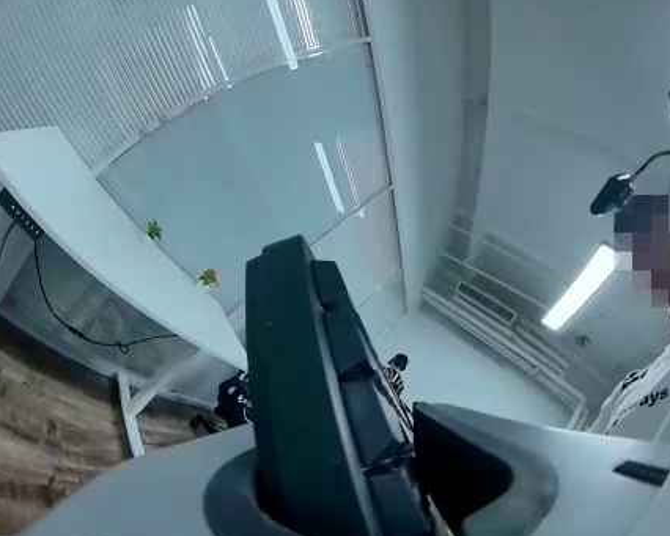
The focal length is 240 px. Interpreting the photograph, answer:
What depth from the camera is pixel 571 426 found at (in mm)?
1465

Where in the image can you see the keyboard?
(327, 409)

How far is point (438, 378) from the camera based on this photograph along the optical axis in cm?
268.3

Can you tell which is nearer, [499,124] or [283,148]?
[283,148]

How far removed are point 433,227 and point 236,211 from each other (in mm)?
2037

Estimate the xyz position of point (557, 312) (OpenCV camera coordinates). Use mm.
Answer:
(1932, 353, 1509)

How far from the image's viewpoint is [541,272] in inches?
77.76

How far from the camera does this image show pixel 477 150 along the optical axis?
1.94 metres

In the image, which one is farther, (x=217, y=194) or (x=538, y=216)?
(x=538, y=216)

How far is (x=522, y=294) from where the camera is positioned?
87.53 inches

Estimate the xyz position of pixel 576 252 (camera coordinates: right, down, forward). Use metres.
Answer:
(2.187, -0.204, 1.521)

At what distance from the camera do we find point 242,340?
63.79 inches

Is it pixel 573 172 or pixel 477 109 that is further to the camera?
pixel 477 109

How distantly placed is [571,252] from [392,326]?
235.2 centimetres

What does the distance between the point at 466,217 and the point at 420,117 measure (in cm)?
144.8

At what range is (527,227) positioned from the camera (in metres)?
1.86

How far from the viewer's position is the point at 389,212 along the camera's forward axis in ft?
6.38

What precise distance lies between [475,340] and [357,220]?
251.9cm
